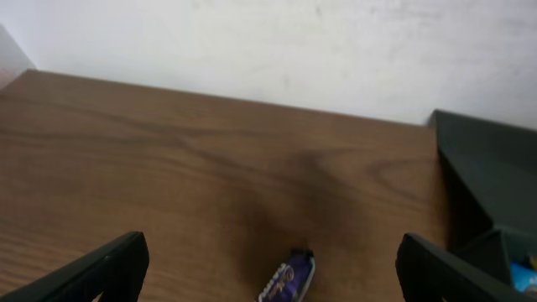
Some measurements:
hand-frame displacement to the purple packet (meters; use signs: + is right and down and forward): (0.015, 0.147, 0.095)
